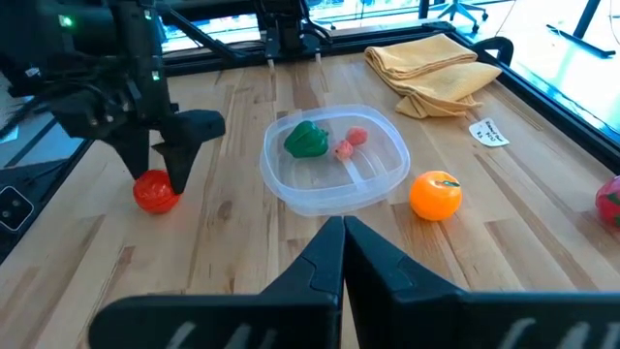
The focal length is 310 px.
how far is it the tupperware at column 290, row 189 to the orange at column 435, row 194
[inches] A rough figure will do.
The distance is about 6 inches.

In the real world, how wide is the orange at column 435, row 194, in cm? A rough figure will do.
Maybe 5 centimeters.

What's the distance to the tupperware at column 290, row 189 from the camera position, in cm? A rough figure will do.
Looks like 36 centimeters.

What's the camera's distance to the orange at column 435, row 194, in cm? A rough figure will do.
Estimated at 32 centimeters.

